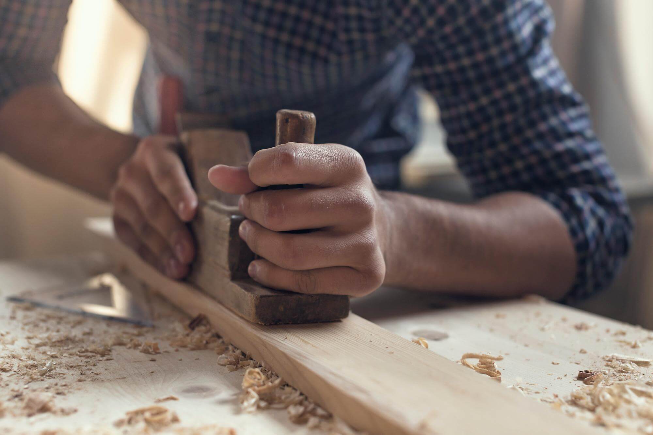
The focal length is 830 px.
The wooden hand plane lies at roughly 0.562 m from the camera.
